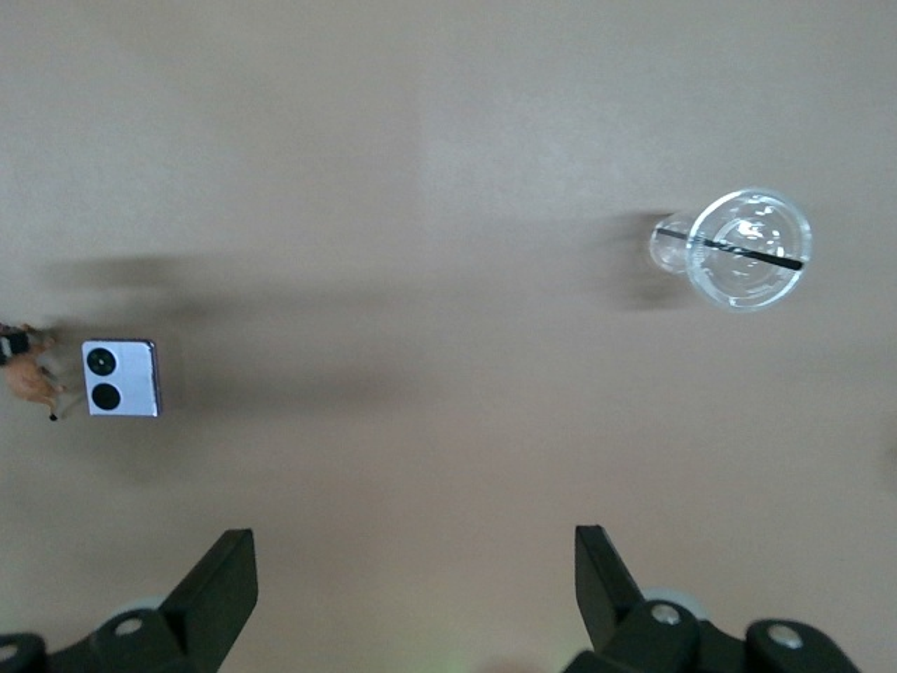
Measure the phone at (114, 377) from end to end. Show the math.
Actual size: about 7.9 cm
Endpoints: (86, 377), (157, 377)
Apparent size = 157 - 86 = 71 px
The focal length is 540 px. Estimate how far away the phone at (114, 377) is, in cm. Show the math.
Depth = focal length * actual size / apparent size = 540 * 7.9 / 71 = 60.1 cm
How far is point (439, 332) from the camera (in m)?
0.587
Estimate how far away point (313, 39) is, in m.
0.526
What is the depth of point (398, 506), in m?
0.633
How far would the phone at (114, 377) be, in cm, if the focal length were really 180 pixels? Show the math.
Depth = focal length * actual size / apparent size = 180 * 7.9 / 71 = 20.0 cm
